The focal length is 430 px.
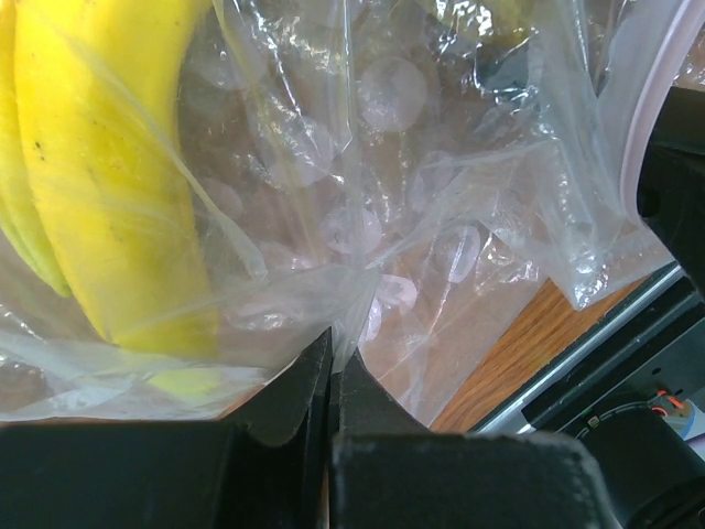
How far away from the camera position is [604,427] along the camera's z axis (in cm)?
27.4

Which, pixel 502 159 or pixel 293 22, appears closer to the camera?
pixel 293 22

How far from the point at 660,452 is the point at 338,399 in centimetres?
25.4

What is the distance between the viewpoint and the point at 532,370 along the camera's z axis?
26.7 cm

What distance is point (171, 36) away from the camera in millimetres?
134

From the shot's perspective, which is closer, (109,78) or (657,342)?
(109,78)

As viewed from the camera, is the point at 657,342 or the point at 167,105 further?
the point at 657,342

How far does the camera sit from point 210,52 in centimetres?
14.3

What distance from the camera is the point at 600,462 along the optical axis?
26.7 cm

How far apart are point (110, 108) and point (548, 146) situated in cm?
16.5

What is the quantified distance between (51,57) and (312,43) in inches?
3.11

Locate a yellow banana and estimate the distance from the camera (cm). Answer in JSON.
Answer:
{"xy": [110, 165], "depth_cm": 14.3}

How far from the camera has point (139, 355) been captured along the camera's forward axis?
184 millimetres

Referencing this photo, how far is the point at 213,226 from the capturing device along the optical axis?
17.6 cm

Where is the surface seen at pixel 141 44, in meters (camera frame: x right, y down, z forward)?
(-0.067, -0.068, 0.130)

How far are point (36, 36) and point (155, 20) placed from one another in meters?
0.03

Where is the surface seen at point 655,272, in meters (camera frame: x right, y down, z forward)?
(0.176, 0.003, 0.253)

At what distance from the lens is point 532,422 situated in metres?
0.30
